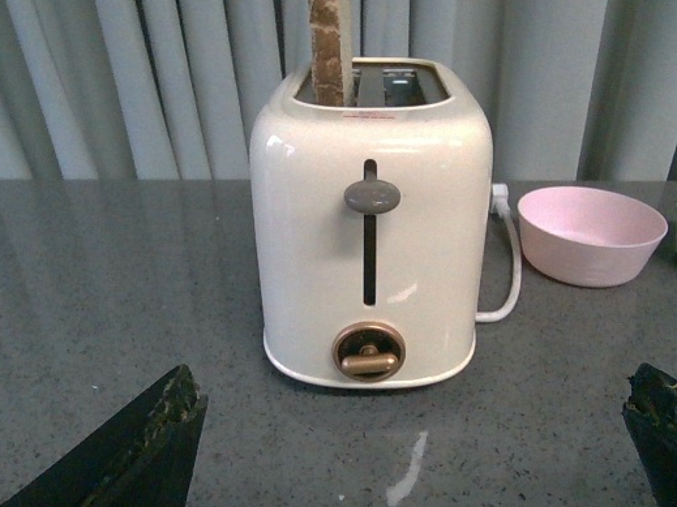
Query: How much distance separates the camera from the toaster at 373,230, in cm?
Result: The toaster at 373,230 sits about 23.5 cm away.
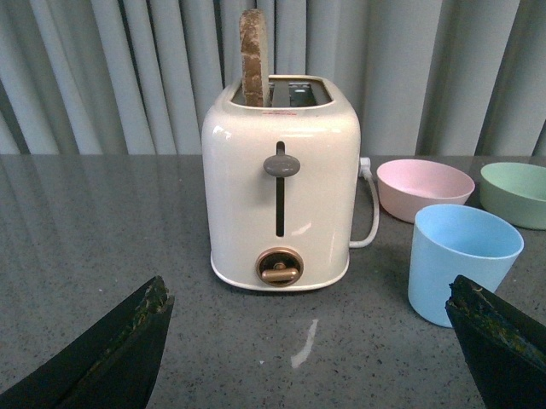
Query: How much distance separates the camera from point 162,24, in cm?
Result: Point 162,24 sits about 50.1 cm away.
